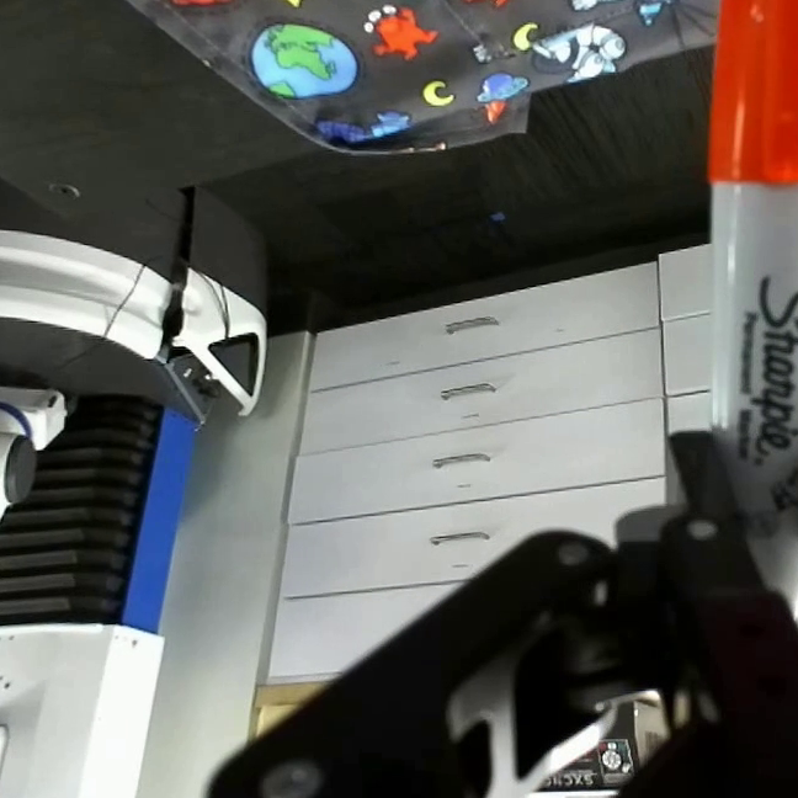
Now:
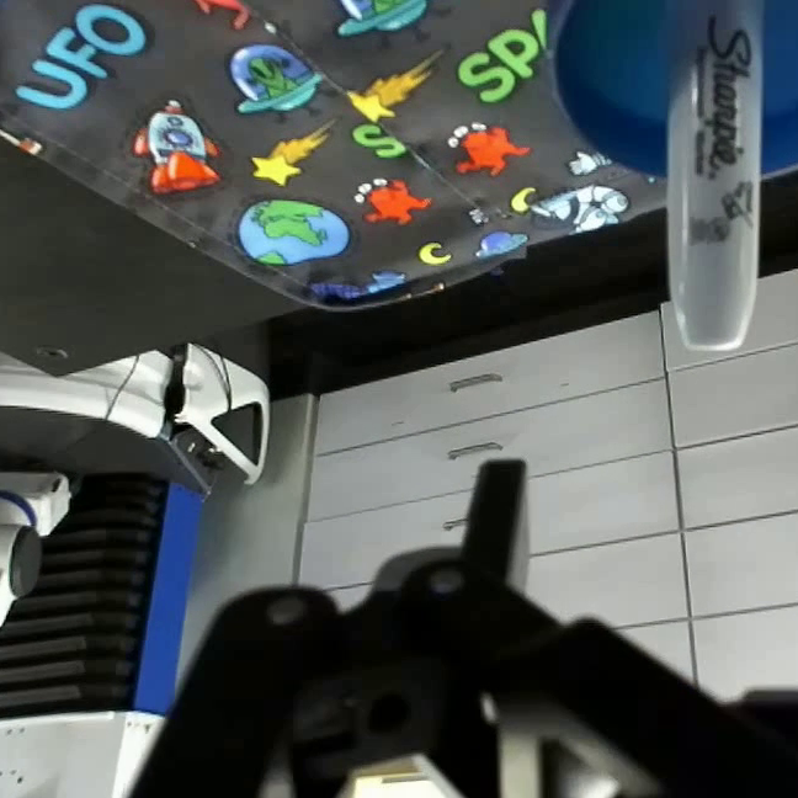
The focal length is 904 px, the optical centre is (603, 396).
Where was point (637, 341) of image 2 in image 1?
[633, 291]
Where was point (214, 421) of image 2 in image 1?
[212, 348]
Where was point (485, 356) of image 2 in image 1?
[481, 301]
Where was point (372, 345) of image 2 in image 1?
[371, 284]
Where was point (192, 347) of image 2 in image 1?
[193, 273]
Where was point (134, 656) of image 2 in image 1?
[124, 574]
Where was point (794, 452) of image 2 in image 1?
hidden
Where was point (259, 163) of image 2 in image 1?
out of view
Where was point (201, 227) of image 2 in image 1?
[216, 45]
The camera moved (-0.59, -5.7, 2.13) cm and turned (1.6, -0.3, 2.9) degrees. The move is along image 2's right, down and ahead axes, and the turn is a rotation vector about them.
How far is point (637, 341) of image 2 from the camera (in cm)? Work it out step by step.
In image 1: (633, 291)
Lens distortion: small
Corrected for the turn = (633, 291) rotated by (-1.6, 0.3, -2.9) degrees = (633, 315)
Shift in y = 315 - 341 = -26 px
Pixels from centre = 315 - 396 = -81 px
Depth = (focal length · move down - pixels from centre · move ahead) / shift = (904 · (-5.7) - (-81) · 2.13) / (-26) = (-5152.8 - (-172.53)) / (-26) = -4980.27 / (-26) = 191.5 cm
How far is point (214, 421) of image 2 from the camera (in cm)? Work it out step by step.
In image 1: (212, 348)
Lens distortion: small
Corrected for the turn = (212, 348) rotated by (-1.6, 0.3, -2.9) degrees = (217, 393)
Shift in y = 393 - 421 = -28 px
Pixels from centre = 393 - 396 = -3 px
Depth = (focal length · move down - pixels from centre · move ahead) / shift = (904 · (-5.7) - (-3) · 2.13) / (-28) = (-5152.8 - (-6.39)) / (-28) = -5146.41 / (-28) = 183.8 cm
